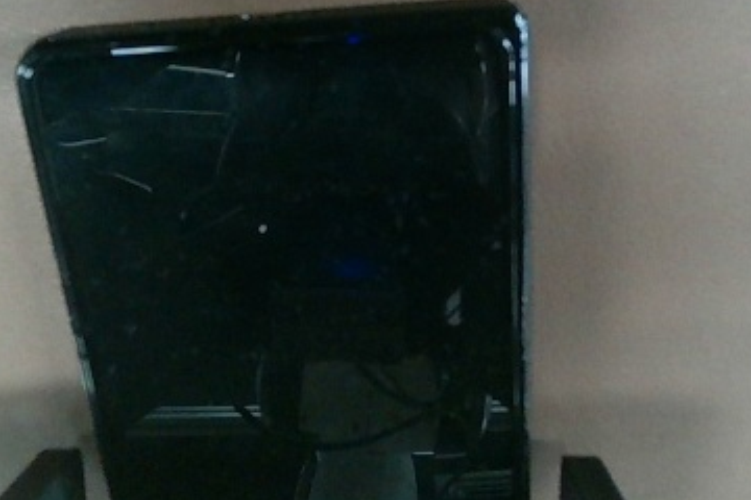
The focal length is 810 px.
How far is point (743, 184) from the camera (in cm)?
12.9
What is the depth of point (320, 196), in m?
0.113
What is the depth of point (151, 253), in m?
0.116
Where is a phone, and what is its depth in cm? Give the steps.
Pixel: (282, 196)
Opposite edges: (76, 341), (523, 337)
Span in pixels = √((523 − 76)² + (341 − 337)²) = 447 px
Real span ≈ 6.7 cm
Depth = focal length × real span / span in pixels = 810 × 6.7 / 447 = 12.1 cm
